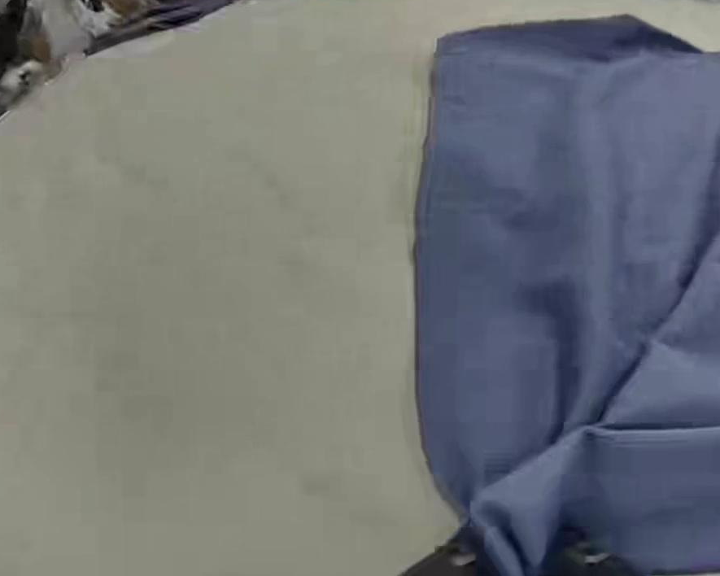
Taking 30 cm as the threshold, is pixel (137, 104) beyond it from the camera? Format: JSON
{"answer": true}
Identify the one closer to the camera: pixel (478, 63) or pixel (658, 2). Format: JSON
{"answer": "pixel (478, 63)"}
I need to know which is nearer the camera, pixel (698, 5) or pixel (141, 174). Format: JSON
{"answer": "pixel (141, 174)"}
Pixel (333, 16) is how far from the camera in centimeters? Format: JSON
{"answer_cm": 58.0}
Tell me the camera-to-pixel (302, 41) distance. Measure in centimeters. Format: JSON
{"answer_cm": 47.2}
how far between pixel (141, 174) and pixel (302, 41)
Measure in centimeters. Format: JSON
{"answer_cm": 27.6}
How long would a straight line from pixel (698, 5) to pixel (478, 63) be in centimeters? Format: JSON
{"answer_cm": 78.8}
